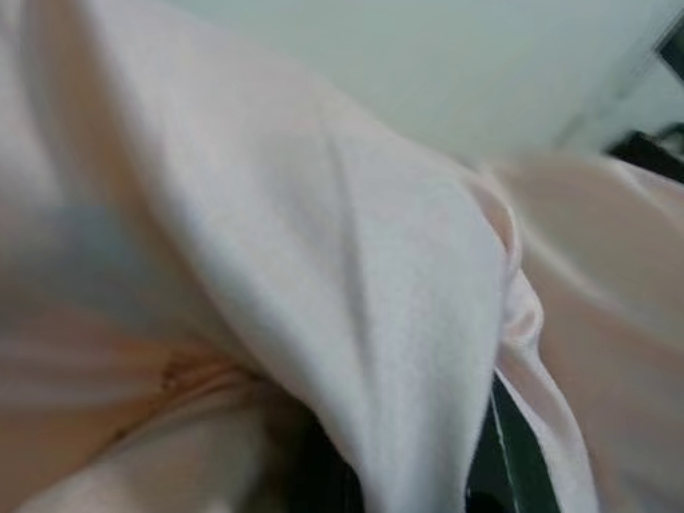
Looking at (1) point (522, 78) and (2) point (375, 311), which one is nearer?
(2) point (375, 311)

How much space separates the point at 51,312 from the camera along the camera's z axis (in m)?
0.086

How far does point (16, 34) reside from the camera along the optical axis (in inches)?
3.16

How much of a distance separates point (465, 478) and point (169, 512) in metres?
0.038

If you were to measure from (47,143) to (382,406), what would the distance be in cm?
5.7

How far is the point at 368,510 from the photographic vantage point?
0.198 feet

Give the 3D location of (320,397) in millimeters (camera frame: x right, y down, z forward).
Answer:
(-2, 16, 61)

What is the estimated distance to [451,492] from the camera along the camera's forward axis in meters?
0.062

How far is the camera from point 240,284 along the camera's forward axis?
64mm

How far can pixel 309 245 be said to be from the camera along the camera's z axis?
0.068 meters

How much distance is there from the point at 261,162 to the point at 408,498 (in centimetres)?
4.6

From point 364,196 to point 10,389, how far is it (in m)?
0.070

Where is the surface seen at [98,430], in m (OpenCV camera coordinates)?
(-0.041, 0.030, 0.094)

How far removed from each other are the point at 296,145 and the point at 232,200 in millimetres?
15

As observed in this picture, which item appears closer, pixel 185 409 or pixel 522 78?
pixel 185 409

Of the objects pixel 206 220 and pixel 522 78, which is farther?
pixel 522 78

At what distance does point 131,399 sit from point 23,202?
0.036 meters

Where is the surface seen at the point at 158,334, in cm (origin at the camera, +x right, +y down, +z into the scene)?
(-2.9, 1.2, 8.7)

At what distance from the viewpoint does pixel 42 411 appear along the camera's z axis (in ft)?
0.312

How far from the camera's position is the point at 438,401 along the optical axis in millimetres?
63

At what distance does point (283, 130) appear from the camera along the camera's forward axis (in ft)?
0.266
